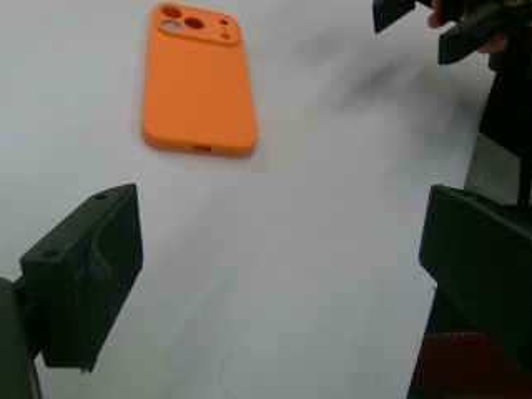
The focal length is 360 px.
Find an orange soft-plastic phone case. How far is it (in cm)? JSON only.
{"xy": [198, 120], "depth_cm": 23.5}
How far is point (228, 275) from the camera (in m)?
0.19
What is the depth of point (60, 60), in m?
0.25
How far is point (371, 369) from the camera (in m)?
0.18
